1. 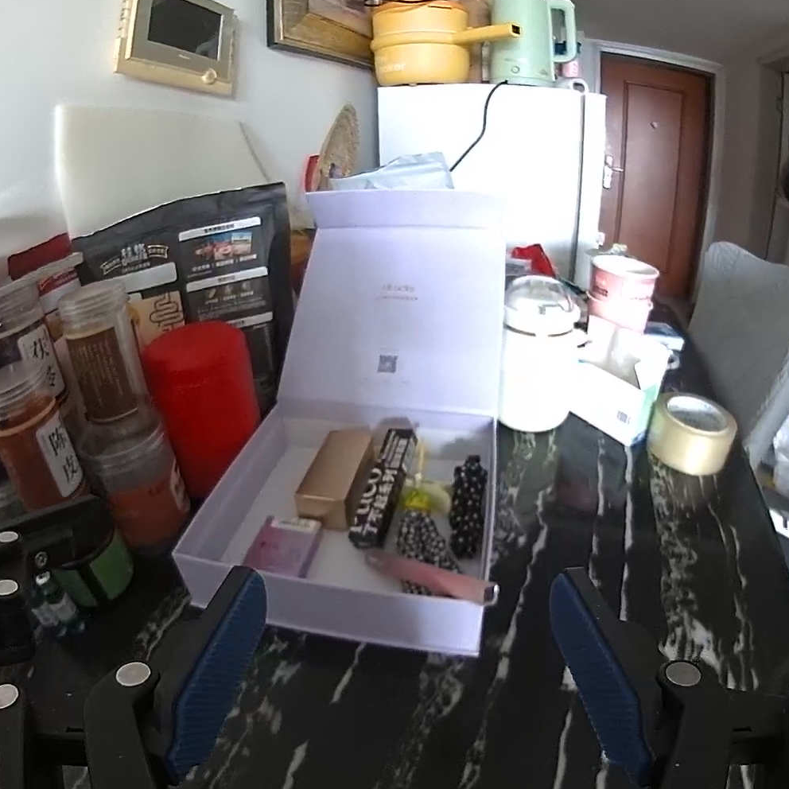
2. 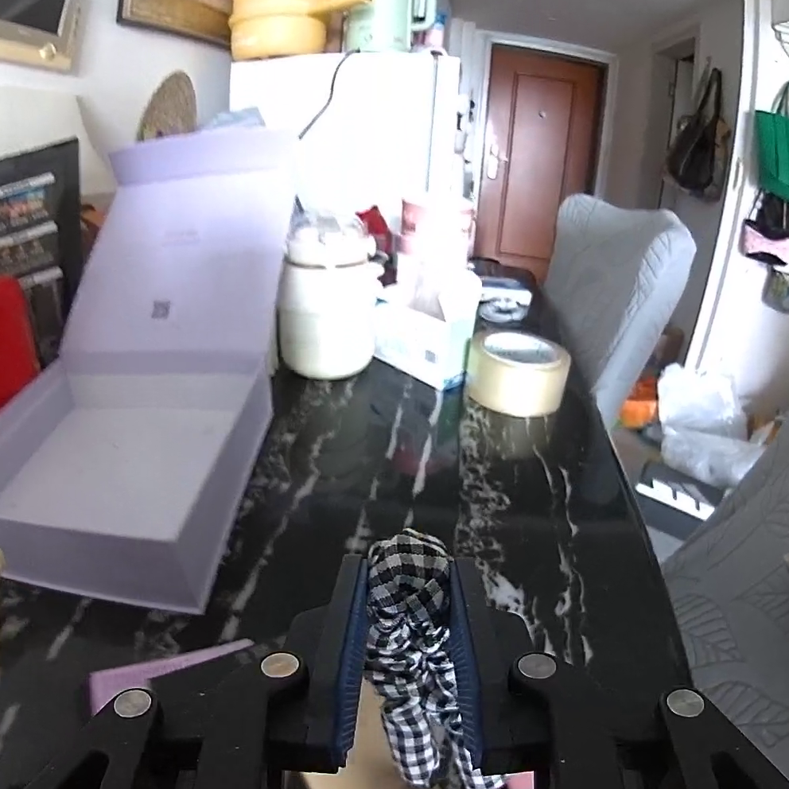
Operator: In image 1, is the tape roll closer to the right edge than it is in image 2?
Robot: Yes.
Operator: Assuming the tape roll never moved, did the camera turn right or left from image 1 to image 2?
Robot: Right.
